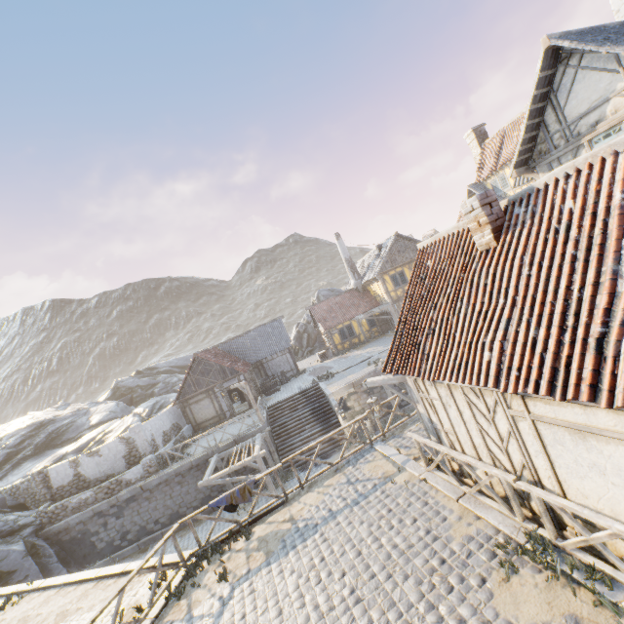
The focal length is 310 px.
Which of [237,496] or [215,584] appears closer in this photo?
[215,584]

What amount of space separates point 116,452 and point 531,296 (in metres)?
23.5

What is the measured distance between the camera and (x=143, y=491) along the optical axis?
18828mm

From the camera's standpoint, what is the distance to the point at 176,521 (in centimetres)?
1861

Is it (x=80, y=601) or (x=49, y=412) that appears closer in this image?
(x=80, y=601)

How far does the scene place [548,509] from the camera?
5629mm

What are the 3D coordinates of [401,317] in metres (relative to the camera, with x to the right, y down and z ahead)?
(2.72, 0.16, 9.51)

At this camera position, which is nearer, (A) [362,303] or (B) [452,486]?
(B) [452,486]

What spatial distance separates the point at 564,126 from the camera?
10156 millimetres

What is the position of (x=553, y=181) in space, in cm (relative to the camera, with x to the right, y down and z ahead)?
(464, -250, 600)

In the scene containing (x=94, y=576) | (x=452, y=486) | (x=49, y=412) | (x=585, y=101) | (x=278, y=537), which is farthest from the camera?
(x=49, y=412)

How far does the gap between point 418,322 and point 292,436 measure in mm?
15913

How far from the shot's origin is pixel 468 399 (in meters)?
6.41

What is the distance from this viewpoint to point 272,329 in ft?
106

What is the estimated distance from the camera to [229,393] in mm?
30938

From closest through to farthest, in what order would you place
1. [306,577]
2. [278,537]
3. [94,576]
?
[306,577] < [278,537] < [94,576]

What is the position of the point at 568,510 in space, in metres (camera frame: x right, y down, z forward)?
(3.96, 3.06, 4.81)

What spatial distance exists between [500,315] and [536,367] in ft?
4.47

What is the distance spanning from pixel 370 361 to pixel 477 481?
1583cm

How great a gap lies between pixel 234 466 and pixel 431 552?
11967 mm

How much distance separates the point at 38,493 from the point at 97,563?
5.77 m

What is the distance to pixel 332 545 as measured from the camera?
302 inches

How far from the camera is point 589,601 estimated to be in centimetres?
456
